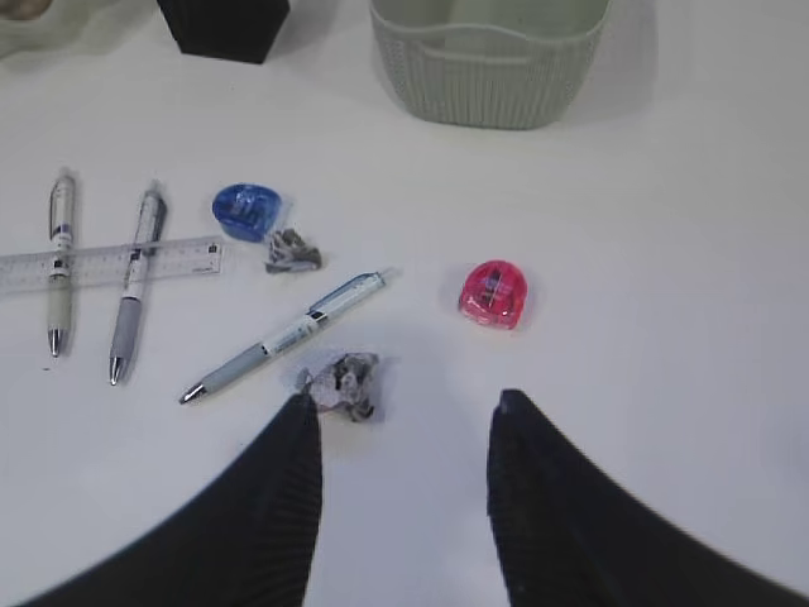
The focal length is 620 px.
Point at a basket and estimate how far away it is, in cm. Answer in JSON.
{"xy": [487, 57], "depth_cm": 37.8}
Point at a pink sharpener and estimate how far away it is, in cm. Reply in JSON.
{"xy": [493, 295], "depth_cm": 36.5}
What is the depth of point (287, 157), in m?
0.448
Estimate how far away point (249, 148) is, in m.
0.455
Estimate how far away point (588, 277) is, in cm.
38.3
